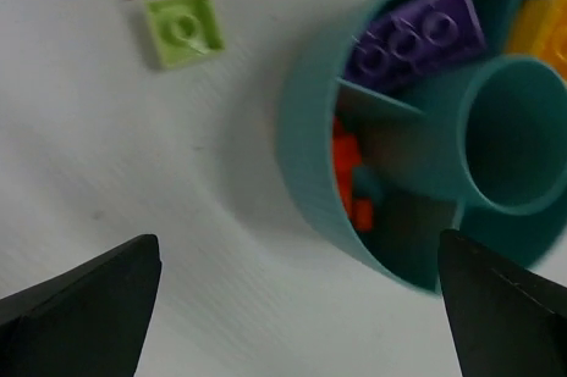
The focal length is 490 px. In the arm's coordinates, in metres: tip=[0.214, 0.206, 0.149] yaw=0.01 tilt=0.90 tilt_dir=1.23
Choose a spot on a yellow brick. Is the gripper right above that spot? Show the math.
Yellow brick: at (552, 29)
Spot straight below the gripper: (216, 206)
Offset right in the picture: about 0.122 m
Offset up in the picture: about 0.079 m
Picture right, in the arm's axes = (cos(yaw), sin(yaw)) = (cos(0.01), sin(0.01)) = (1.000, 0.010)
Picture up, in the arm's axes = (-sin(yaw), cos(yaw)) = (-0.010, 1.000)
Move = offset right * picture right + offset up * picture up = 0.122 * (1.000, 0.010) + 0.079 * (-0.010, 1.000) = (0.121, 0.080) m
Goal = tip + move = (0.214, 0.206) + (0.121, 0.080) = (0.335, 0.286) m
Length of the move = sqrt(0.121^2 + 0.080^2) = 0.145 m
Lined up (within 0.02 m)? 0.145 >= 0.02, so no
